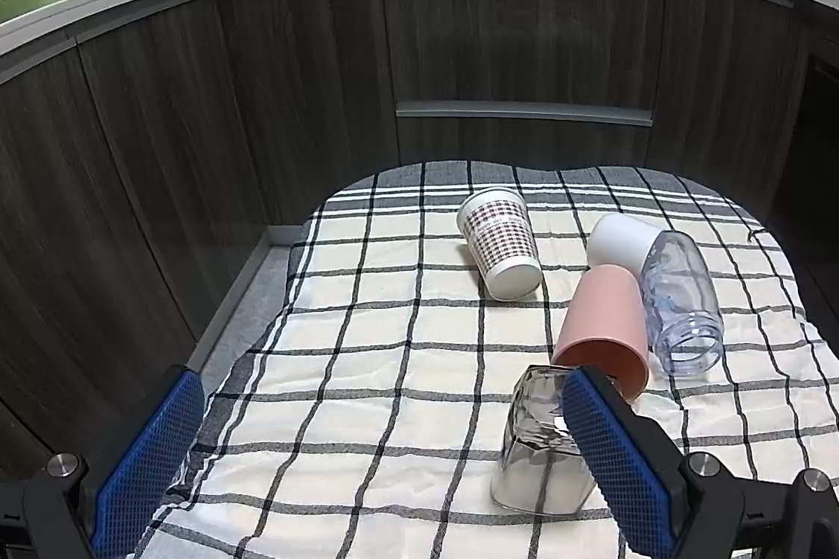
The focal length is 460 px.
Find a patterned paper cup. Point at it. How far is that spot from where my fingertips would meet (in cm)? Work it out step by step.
Where the fingertips would meet: at (381, 361), depth ≈ 13.1 cm
Patterned paper cup: at (493, 219), depth ≈ 41.7 cm
Forward = object depth − fingertip depth = 41.7 − 13.1 = 28.6 cm
Right of the fingertips ≈ 10.3 cm
Down from the fingertips ≈ -5.6 cm
Distance = √(forward² + right² + down²) = √(28.6² + 10.3² + (-5.6)²) = 30.9 cm
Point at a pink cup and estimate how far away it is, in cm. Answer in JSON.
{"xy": [604, 333], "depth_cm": 27.6}
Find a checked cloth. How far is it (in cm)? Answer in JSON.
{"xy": [332, 548], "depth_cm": 24.2}
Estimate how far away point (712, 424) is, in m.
0.269
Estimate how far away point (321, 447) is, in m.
0.307
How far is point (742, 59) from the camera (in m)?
0.730
